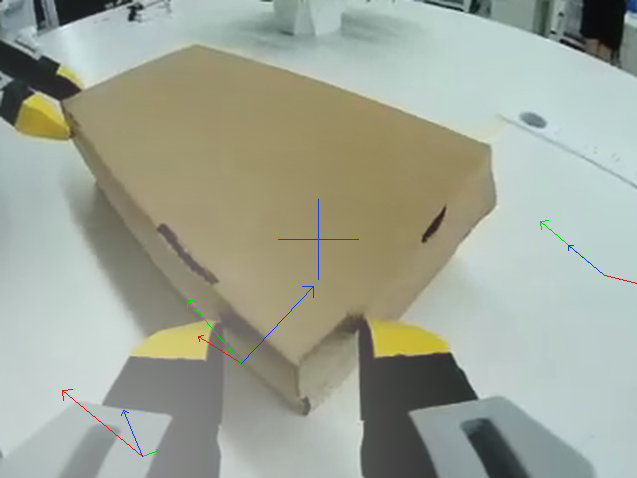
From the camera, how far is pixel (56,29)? About 39.1 in.
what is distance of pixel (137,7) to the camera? About 36.9 in.
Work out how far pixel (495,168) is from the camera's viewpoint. About 12.4 in.
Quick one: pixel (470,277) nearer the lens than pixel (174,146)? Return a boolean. False
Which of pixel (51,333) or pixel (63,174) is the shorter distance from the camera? Pixel (51,333).
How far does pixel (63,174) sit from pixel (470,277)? About 15.7 in.
